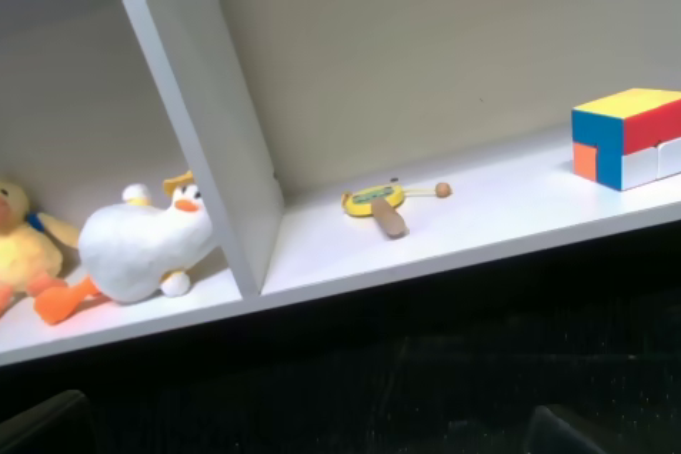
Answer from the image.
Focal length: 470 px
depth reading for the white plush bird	33.6 centimeters
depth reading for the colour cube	28.9 centimeters
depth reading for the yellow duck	42.7 centimeters
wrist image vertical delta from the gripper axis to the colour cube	up by 1.0 centimeters
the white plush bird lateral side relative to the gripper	left
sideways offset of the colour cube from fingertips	right by 19.4 centimeters
